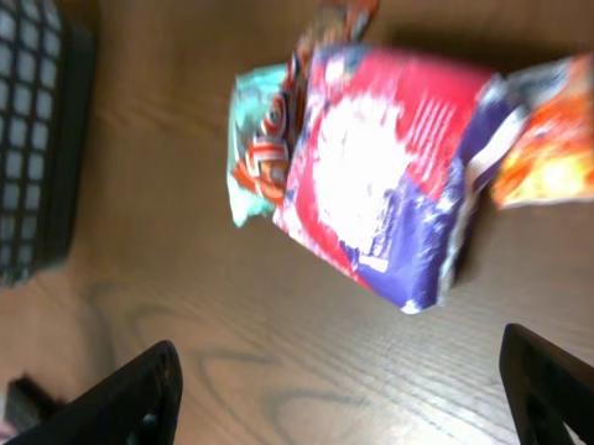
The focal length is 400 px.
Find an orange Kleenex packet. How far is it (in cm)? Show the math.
Location: (551, 172)
Edge pixels: (539, 65), (550, 202)
Apparent span = √((550 - 539)² + (202 - 65)²) = 137 px
Real span ≈ 7.4 cm
Distance = focal length × real span / apparent span = 400 × 7.4 / 137 = 21.6 cm
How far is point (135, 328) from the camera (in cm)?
44.7
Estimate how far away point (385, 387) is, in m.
0.29
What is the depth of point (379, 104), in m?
0.21
